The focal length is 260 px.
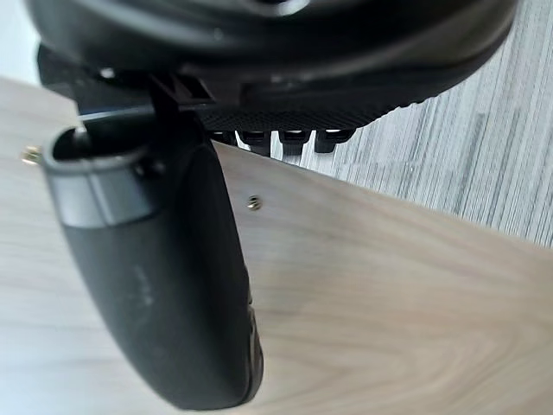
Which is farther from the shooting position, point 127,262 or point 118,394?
point 118,394

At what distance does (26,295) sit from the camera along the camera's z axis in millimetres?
79

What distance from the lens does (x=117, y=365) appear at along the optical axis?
0.09 meters

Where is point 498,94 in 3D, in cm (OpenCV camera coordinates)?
(54.2, -29.0, 64.4)

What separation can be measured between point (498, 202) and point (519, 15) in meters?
0.46

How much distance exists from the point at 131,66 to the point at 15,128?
0.06m

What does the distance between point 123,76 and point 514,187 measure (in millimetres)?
813

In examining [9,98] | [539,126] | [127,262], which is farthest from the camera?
[539,126]

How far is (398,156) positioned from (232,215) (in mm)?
839

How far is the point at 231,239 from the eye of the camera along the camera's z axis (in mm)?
67

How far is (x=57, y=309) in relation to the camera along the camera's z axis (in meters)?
0.08

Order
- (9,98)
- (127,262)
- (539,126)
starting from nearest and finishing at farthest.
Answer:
1. (127,262)
2. (9,98)
3. (539,126)

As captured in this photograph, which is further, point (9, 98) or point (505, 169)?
point (505, 169)

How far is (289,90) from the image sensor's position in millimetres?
53

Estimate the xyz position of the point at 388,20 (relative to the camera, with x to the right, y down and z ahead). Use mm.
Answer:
(17, -31, 42)

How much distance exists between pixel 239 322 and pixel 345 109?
60 mm

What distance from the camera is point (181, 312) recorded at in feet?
0.17

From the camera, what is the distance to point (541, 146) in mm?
583

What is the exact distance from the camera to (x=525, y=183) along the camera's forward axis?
0.60 metres

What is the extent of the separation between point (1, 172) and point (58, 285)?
37 millimetres

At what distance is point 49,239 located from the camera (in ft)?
0.26

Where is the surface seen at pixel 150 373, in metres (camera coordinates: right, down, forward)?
(-0.029, 0.036, 0.058)

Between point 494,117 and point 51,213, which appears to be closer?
point 51,213
